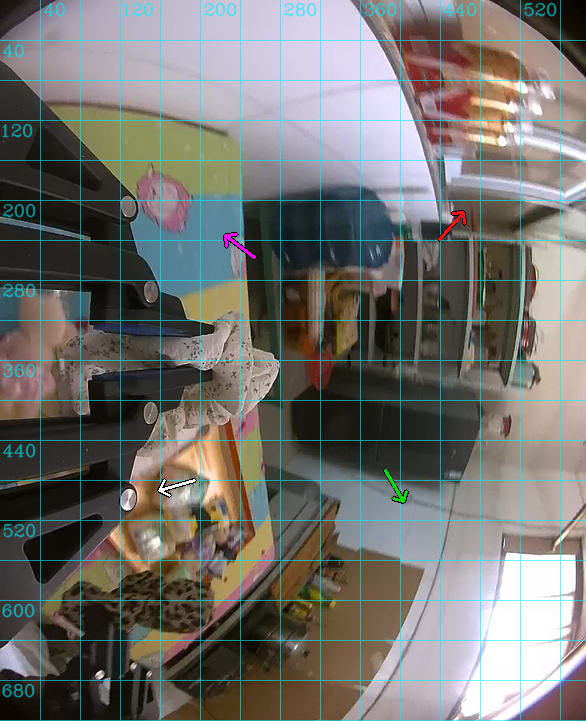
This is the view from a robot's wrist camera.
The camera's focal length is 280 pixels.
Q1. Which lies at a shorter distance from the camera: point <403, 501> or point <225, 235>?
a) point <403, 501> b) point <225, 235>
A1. b)

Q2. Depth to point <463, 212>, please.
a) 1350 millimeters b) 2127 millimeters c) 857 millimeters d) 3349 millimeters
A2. a)

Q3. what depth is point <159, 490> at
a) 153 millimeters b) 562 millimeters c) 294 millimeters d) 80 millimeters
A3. c)

